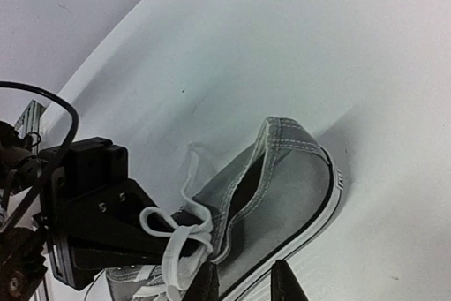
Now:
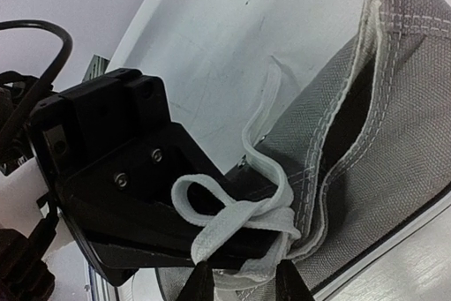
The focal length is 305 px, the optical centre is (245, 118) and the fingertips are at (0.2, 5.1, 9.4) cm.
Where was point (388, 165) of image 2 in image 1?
[269, 215]
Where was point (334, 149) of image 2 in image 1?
[237, 203]
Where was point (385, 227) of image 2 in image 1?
[268, 249]
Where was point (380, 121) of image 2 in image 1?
[265, 190]
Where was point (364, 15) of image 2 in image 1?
[260, 135]
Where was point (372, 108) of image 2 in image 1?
[260, 182]
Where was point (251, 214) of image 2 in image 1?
[190, 231]
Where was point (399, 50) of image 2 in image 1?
[276, 155]
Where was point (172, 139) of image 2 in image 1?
[132, 189]
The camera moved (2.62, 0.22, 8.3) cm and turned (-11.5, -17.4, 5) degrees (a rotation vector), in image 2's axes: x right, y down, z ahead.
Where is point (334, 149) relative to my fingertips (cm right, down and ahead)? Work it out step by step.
Same point in image 1: (237, 203)
Lens distortion: too large to triangulate
Depth ≈ 10.6 cm
Right of the camera = (x − centre x) × depth / focal length = (334 − 245) × 10.6 / 305 = 3.1 cm
Down from the camera = (y − centre y) × depth / focal length = (149 − 118) × 10.6 / 305 = 1.1 cm
From the fingertips = (right, down, depth) − fingertips = (3.1, 1.1, 10.6) − (0.2, 5.1, 9.4) = (2.9, -4.0, 1.2) cm
Between the fingers? no
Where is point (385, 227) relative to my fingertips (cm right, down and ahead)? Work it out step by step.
Same point in image 1: (268, 249)
Lens distortion: large, but it has little effect on this depth
Without the rotation = (268, 249) rotated by (11.5, 17.4, -5) degrees = (371, 181)
Disparity in y = 181 − 227 = -46 px
Pixels from centre = 181 − 118 = 63 px
Depth = (focal length × move down − pixels from centre × move ahead) / disparity = (305 × 0.22 − 63 × 8.3) / (-46) = (67.1 − 522.9) / (-46) = -455.8 / (-46) = 9.9 cm
Right of the camera ≈ 5.2 cm
Down from the camera ≈ 4.0 cm
From the fingertips = (right, down, depth) − fingertips = (5.2, 4.0, 9.9) − (0.2, 5.1, 9.4) = (5.0, -1.1, 0.5) cm
Between the fingers? maybe
